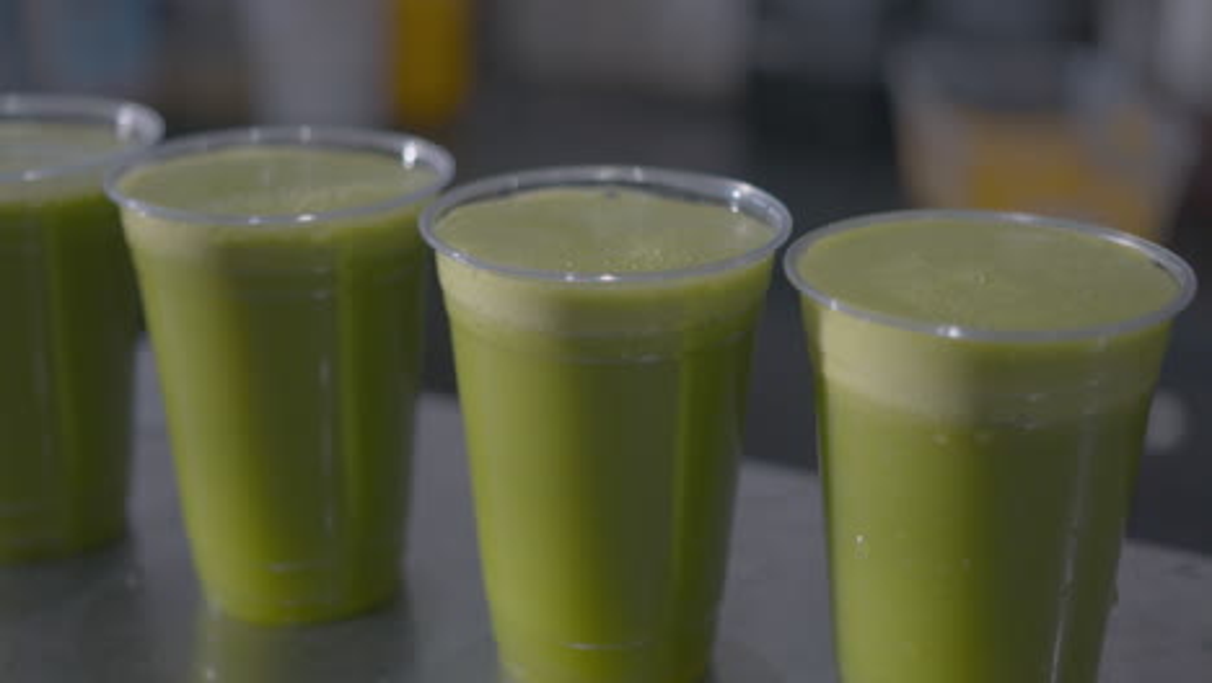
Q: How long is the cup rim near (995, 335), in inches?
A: It's about 3.8in long.
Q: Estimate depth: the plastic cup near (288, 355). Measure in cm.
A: Roughly 59.5cm.
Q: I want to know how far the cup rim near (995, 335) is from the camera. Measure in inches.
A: 19.9in from the camera.
